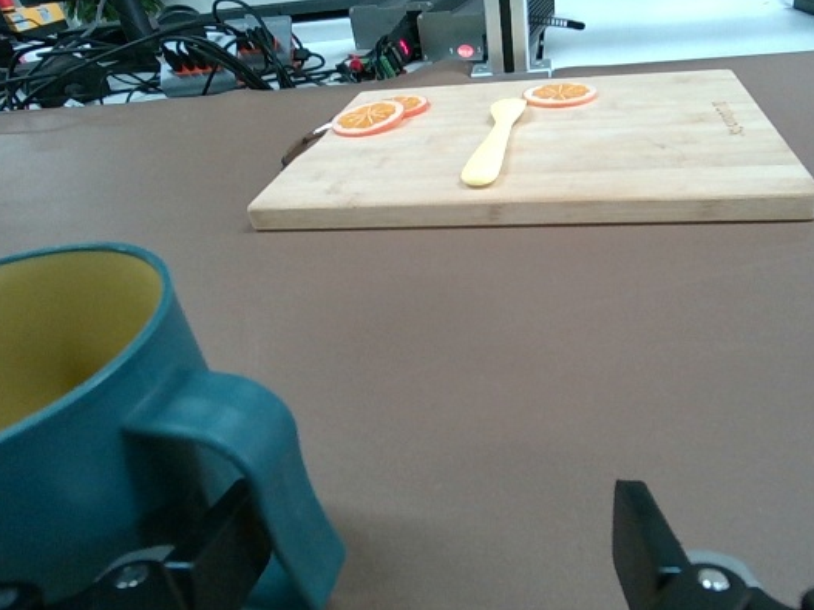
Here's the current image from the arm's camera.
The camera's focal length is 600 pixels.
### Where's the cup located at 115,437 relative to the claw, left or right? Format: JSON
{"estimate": "left"}

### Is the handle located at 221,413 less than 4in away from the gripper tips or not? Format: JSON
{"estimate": true}

